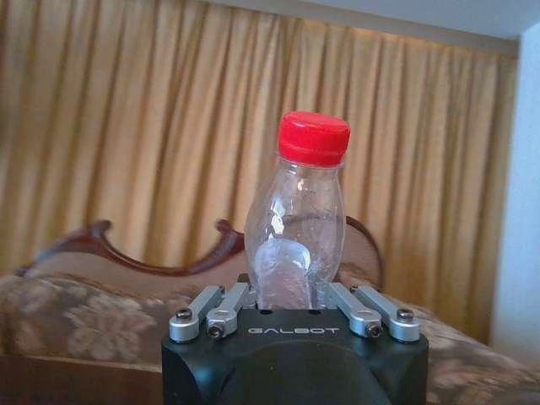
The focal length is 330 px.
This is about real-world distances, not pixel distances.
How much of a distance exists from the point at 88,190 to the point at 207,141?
0.799m

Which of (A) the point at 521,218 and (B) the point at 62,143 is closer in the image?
(A) the point at 521,218

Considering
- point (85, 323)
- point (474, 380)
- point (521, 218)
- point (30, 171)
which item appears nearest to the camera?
point (474, 380)

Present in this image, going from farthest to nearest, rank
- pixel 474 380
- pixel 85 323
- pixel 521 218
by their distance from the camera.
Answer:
1. pixel 521 218
2. pixel 85 323
3. pixel 474 380

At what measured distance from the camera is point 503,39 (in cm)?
195.3

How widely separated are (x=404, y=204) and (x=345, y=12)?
1.282 metres

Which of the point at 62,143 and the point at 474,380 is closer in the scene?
the point at 474,380

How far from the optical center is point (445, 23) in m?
1.887

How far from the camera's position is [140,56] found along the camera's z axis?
2.083 meters

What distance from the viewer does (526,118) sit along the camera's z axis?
5.718 ft

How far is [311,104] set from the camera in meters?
2.156

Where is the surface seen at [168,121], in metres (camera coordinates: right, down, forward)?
(-0.615, -0.521, 2.075)

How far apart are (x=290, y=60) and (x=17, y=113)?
1.741 metres

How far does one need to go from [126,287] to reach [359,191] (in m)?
1.508

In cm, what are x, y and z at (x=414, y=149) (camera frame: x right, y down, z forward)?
(100.1, -36.9, 221.5)

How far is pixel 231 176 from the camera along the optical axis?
81.89 inches

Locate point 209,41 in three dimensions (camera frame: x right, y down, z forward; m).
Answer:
(-0.363, -1.052, 2.121)

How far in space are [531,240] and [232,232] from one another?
1463 mm

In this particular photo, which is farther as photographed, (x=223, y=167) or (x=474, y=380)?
(x=223, y=167)

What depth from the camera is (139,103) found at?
6.807 ft

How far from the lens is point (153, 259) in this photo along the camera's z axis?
2048 mm

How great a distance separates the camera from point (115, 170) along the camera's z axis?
205.7 centimetres

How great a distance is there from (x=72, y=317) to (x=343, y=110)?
1.891 m
